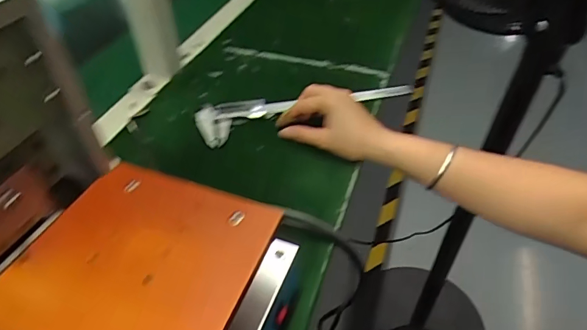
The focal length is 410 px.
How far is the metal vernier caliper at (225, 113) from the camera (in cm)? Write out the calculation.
Edges: (204, 142), (411, 85)
Real size ≈ 27.9 cm
Apparent size = sqrt((411 - 204)^2 + (142 - 85)^2) = 215 px
Distance = focal length * real size / apparent size = 410 * 27.9 / 215 = 53.2 cm
